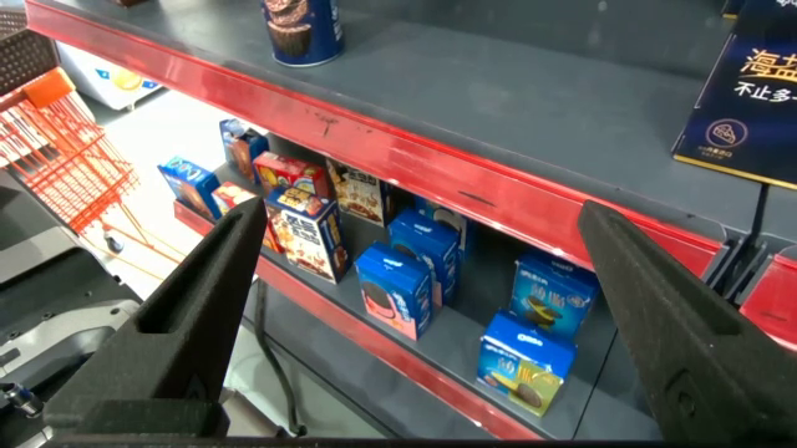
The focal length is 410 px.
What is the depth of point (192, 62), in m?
0.410
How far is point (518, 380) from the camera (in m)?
0.493
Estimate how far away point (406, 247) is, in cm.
57.6
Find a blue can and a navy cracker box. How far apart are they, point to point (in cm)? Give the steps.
Blue can: at (303, 24), depth ≈ 33.7 cm
Navy cracker box: at (737, 141), depth ≈ 21.3 cm
Offset in the image plane ≈ 28.6 cm
Depth offset = 33.7 − 21.3 = 12.4 cm
Total distance = √(offset in the image plane² + depth offset²) = √(28.6² + 12.4²) = 31.2 cm
